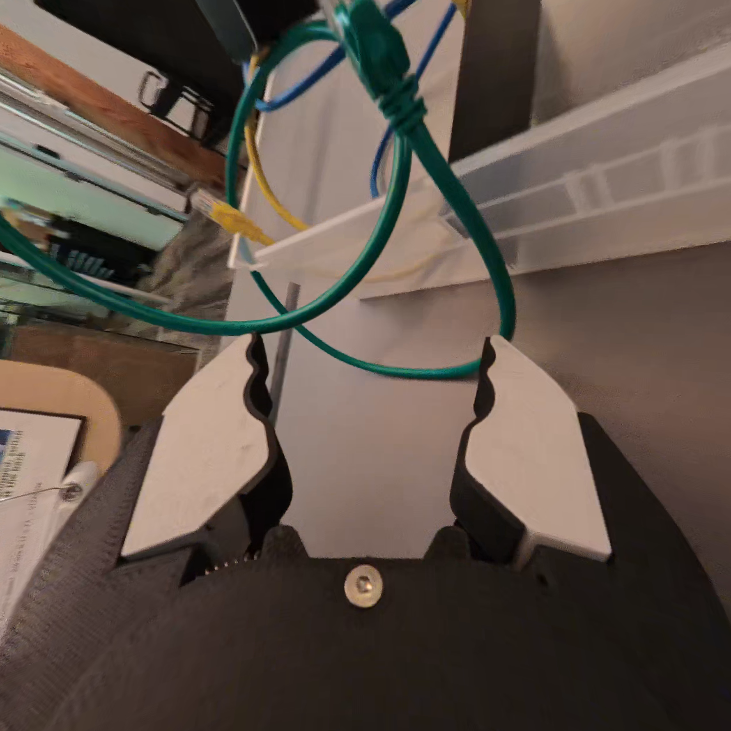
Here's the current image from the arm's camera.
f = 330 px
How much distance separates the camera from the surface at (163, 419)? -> Roughly 87 millimeters.
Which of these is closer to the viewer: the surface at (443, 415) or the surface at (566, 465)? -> The surface at (566, 465) is closer.
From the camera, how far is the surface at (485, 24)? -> Its depth is about 145 millimeters.
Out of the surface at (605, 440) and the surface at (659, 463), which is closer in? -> Going with the surface at (605, 440).
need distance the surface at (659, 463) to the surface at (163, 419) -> Approximately 175 millimeters.
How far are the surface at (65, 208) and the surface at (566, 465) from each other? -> Around 5001 millimeters, point to point.
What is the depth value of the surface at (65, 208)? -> 3531 millimeters.
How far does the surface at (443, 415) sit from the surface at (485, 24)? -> Estimated: 195 millimeters.
